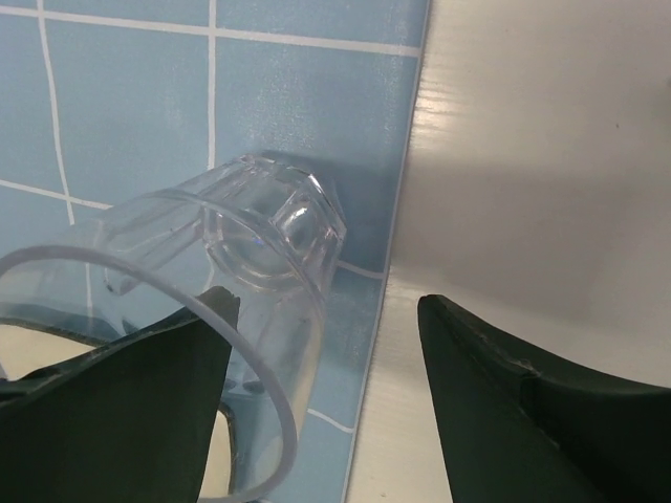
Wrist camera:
Question: Please report the distance between the lens and point (x=285, y=244). Use centimeters. Tell me briefly.
Answer: Point (x=285, y=244) appears at a camera distance of 15.9cm.

Question: What's the distance from my viewpoint to point (x=651, y=294) (centimeters)? Tell me briefly.
Answer: In this image, the depth of point (x=651, y=294) is roughly 14.3cm.

Question: Can you tell how far point (x=464, y=210) is from the camera (centimeters)? Tell me briefly.
Answer: Point (x=464, y=210) is at a depth of 15.2cm.

Question: Estimate the camera's range to point (x=321, y=212). Use centimeters. Tell me briefly.
Answer: Point (x=321, y=212) is at a depth of 16.4cm.

Question: please estimate depth for point (x=251, y=39)
Use centimeters. Tell me briefly.
Answer: Relative to the camera, point (x=251, y=39) sits at a depth of 15.4cm.

